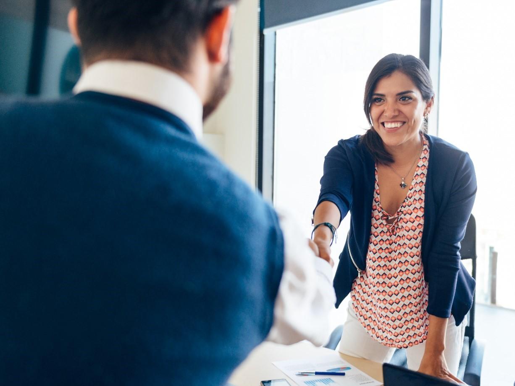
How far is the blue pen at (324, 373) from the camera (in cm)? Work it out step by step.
Edges: (298, 373), (345, 373)
Real size parallel to the image plane: about 13.1 cm
Apparent size = 345 - 298 = 47 px
Focal length: about 490 px
Distance from the camera = focal length * real size / apparent size = 490 * 13.1 / 47 = 136.6 cm
